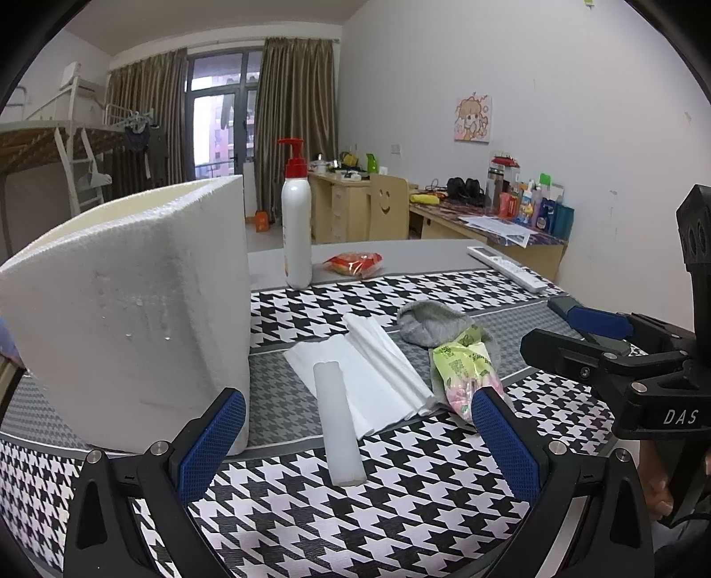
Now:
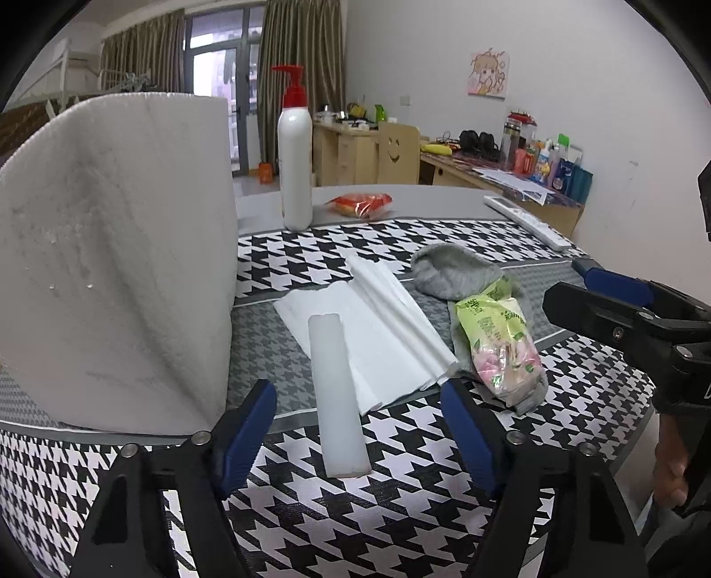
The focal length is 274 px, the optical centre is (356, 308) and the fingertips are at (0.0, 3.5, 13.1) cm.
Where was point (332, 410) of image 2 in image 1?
[335, 435]
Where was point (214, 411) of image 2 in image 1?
[242, 436]
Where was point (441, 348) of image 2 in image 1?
[420, 386]
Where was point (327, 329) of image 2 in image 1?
[329, 373]
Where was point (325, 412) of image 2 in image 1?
[329, 437]
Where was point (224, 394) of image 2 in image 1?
[248, 424]
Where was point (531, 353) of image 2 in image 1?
[493, 386]
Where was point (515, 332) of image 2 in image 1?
[481, 370]
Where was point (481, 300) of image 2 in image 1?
[453, 346]
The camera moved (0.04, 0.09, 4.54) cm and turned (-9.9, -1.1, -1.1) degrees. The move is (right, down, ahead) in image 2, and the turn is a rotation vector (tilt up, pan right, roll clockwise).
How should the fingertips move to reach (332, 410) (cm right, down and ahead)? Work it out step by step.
Match in image 1: (335, 435)
Lens distortion: too large to triangulate
Depth by eye ≈ 13.6 cm
Right of the camera ≈ -1.2 cm
Down from the camera ≈ 5.3 cm
Offset = (right, down, depth) - fingertips = (-1.2, 5.3, 13.6) - (0.0, 3.5, 13.1) = (-1.2, 1.8, 0.5) cm
If I closed now, would that point be between the fingertips? no
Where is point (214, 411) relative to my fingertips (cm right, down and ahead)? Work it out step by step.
Match in image 1: (242, 436)
Lens distortion: large, but it mostly cancels out here
Corrected for the turn = (242, 436) rotated by (9.9, 1.1, 1.1) degrees = (253, 379)
Shift in x = 253 - 214 = 39 px
Pixels from centre = 253 - 356 = -103 px
Depth = (focal length * move right - pixels from centre * move ahead) / shift = (274 * 0.04 - (-103) * 4.54) / 39 = (10.96 - (-467.62)) / 39 = 478.58 / 39 = 12.3 cm
Right of the camera ≈ -7.5 cm
Down from the camera ≈ 5.4 cm
Offset = (right, down, depth) - fingertips = (-7.5, 5.4, 12.3) - (0.0, 3.5, 13.1) = (-7.5, 1.9, -0.8) cm
If I closed now, would that point be between the fingertips? no
